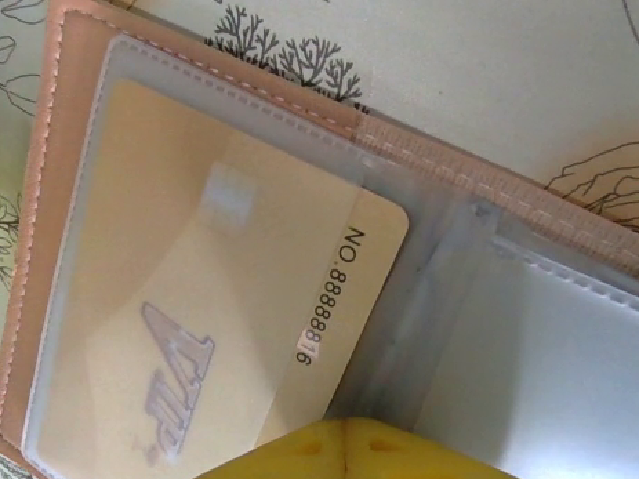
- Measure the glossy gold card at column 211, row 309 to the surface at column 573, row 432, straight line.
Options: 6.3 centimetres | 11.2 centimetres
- 6.3 centimetres
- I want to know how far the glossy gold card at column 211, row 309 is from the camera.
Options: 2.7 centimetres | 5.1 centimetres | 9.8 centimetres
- 9.8 centimetres
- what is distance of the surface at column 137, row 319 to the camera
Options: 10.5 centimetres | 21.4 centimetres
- 10.5 centimetres
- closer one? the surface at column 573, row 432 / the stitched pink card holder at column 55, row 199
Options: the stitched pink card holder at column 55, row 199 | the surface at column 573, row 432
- the surface at column 573, row 432
